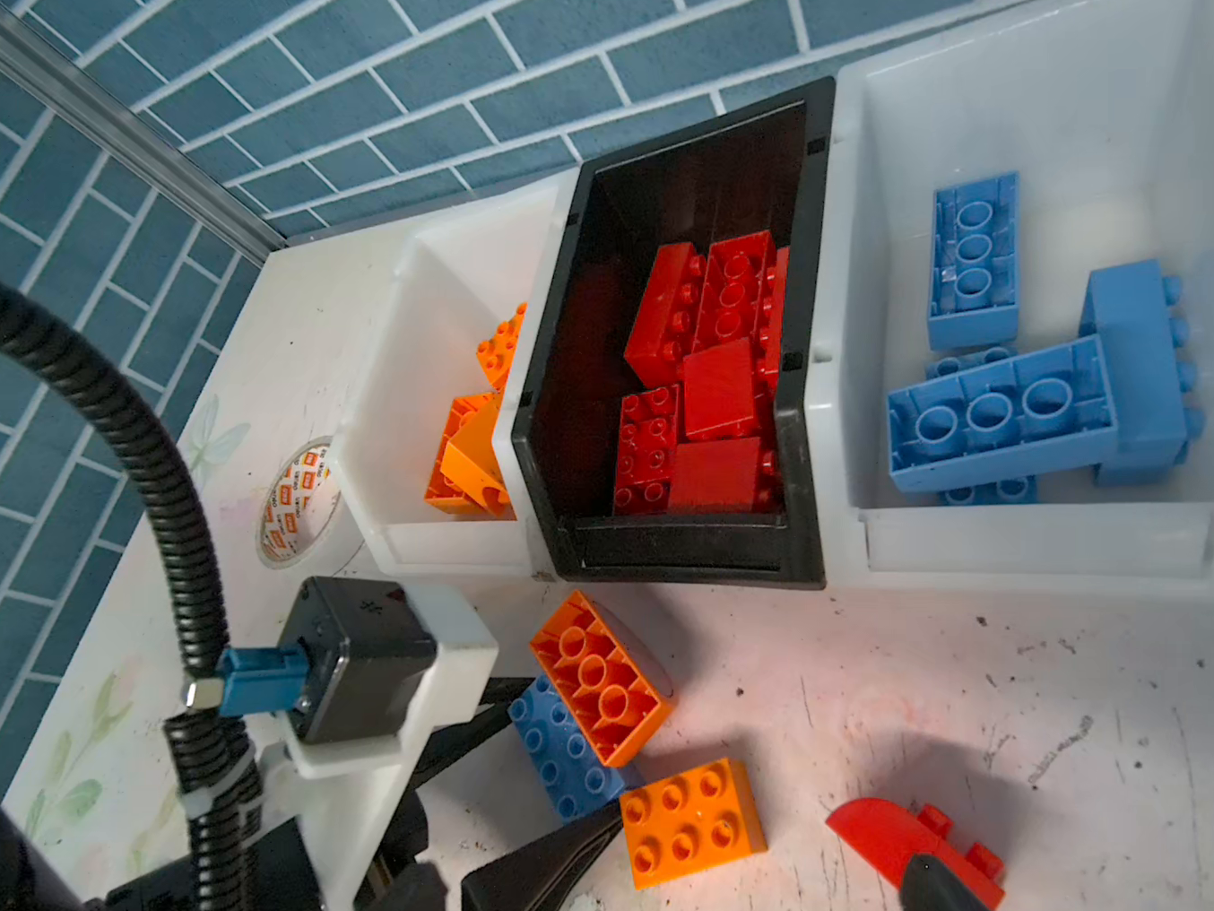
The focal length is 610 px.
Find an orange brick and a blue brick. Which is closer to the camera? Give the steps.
Orange brick: pixel (692, 827), depth ≈ 22.5 cm
Blue brick: pixel (741, 39), depth ≈ 35.4 cm
Depths: 22.5 < 35.4
Answer: orange brick
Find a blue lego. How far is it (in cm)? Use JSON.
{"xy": [974, 237], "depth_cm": 24.6}
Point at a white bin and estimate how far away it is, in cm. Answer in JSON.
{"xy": [1111, 91], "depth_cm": 21.8}
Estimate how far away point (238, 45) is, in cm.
45.5
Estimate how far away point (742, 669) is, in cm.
25.8
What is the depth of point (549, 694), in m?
0.268
